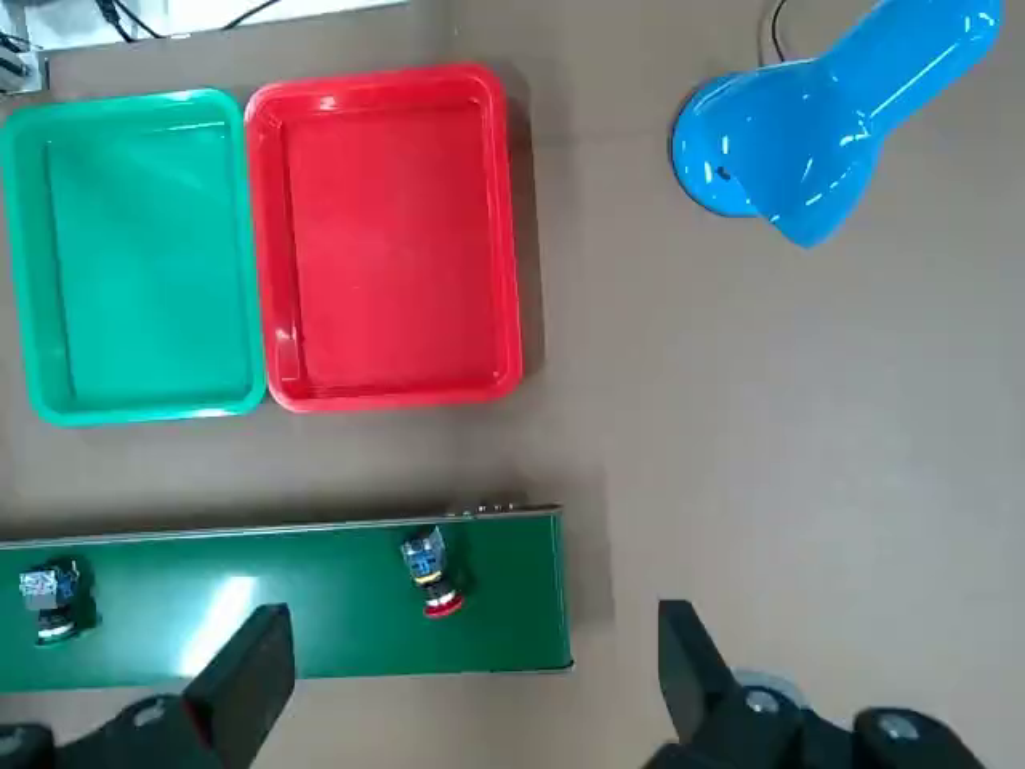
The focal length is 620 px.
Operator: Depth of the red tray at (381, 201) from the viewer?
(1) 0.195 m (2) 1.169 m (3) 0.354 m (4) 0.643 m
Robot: (4)
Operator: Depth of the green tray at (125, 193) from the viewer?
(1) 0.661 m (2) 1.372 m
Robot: (1)
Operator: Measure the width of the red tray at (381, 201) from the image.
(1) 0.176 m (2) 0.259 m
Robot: (2)
